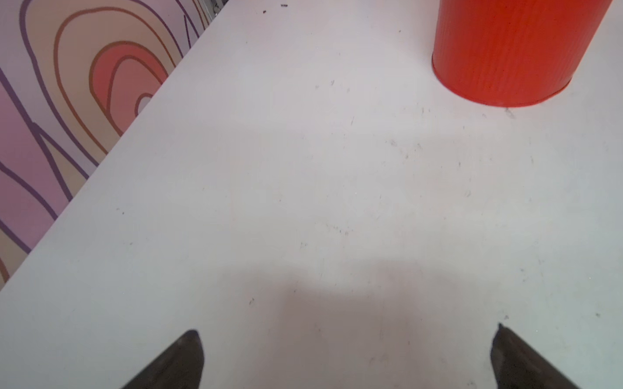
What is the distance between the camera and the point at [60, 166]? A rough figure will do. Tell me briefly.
Around 11 in.
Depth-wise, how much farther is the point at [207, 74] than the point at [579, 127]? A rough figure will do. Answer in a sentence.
The gap is 5 in.
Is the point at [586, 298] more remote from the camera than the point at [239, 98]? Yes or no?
No.
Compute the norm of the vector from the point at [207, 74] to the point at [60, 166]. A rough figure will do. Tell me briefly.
Estimated: 6 in.
